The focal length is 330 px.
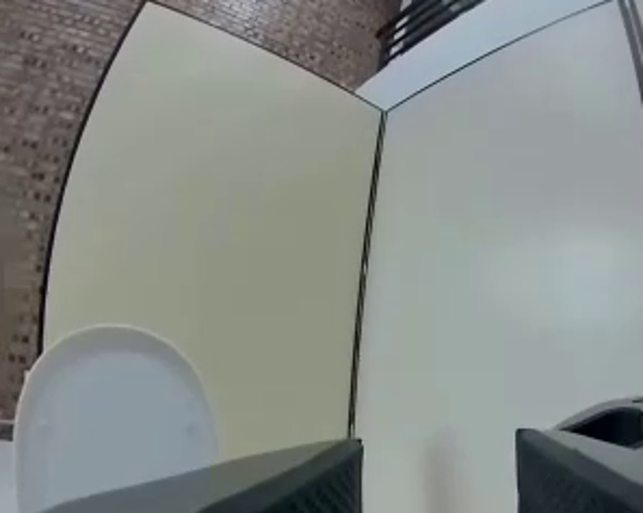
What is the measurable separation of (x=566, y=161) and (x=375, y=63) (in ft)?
10.043

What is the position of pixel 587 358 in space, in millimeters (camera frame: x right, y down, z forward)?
(456, 182, 427)

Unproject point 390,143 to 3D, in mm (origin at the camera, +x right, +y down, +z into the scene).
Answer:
(230, -406, 1134)

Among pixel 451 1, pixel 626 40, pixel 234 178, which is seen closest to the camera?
pixel 626 40

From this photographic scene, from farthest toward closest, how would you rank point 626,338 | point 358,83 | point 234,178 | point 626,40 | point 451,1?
point 358,83 → point 451,1 → point 234,178 → point 626,40 → point 626,338

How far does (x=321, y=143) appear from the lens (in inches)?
42.01

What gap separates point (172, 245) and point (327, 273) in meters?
0.450

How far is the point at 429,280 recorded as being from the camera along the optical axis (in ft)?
2.747

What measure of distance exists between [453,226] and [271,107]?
64.7cm

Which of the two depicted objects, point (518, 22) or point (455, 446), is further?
point (518, 22)

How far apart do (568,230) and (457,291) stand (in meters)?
0.309

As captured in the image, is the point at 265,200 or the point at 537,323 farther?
the point at 265,200

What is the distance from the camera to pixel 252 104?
965 mm

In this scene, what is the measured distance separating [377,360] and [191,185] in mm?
721

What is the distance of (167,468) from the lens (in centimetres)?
52.6

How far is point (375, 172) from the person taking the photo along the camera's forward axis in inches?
45.76

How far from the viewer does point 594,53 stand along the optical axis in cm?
48.9

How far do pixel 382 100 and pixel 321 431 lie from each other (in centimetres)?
237.8

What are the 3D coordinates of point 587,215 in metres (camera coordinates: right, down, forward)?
(0.485, -0.089, 0.473)

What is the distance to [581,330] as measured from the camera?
45.0 cm

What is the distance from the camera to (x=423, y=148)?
963mm

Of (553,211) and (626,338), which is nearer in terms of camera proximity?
(626,338)

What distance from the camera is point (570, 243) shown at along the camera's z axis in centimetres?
49.9
